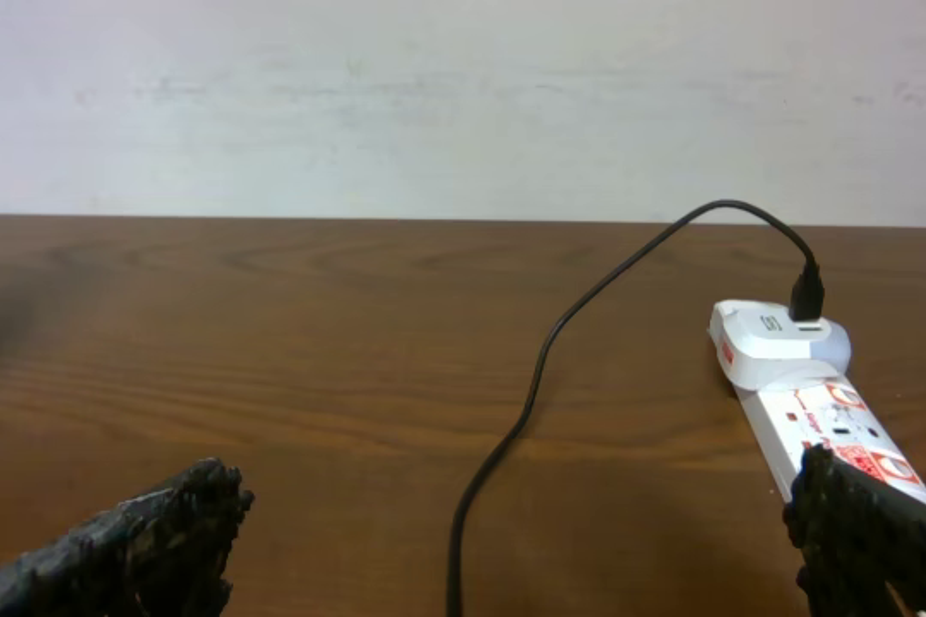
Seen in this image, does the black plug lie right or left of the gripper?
right

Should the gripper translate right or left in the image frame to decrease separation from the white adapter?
right

